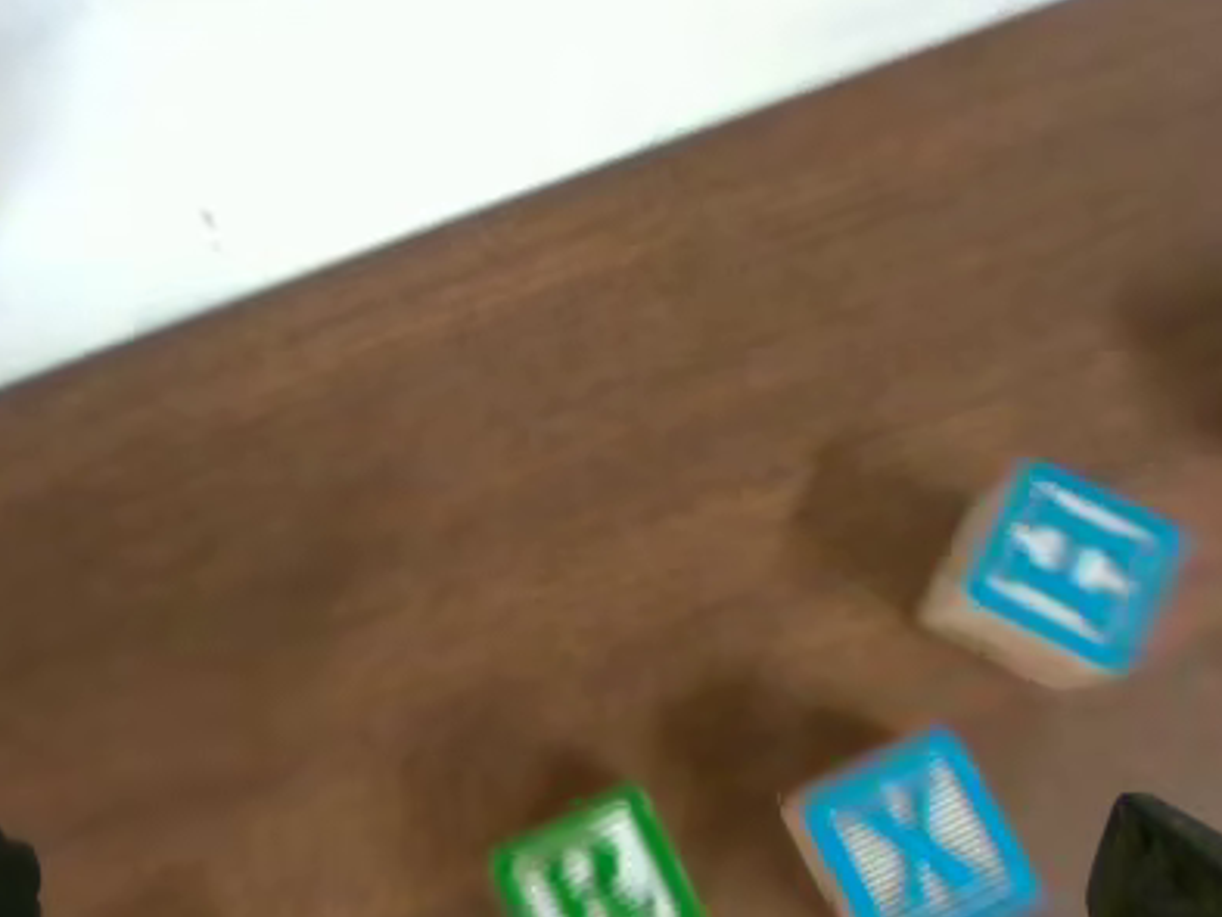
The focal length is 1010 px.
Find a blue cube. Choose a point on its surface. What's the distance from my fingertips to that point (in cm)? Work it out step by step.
Where the fingertips would meet: pixel (522, 878), depth: about 9.5 cm
Blue cube: pixel (1055, 570), depth: about 18.0 cm
Forward = object depth - fingertip depth = 18.0 - 9.5 = 8.5 cm
Right of the fingertips: about 9.5 cm
Down from the fingertips: about -2.5 cm
Total distance = sqrt(forward^2 + right^2 + down^2) = sqrt(8.5^2 + 9.5^2 + (-2.5)^2) = 13.0 cm
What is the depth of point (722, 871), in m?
0.205
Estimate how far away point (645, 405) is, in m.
0.231
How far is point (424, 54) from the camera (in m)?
0.199
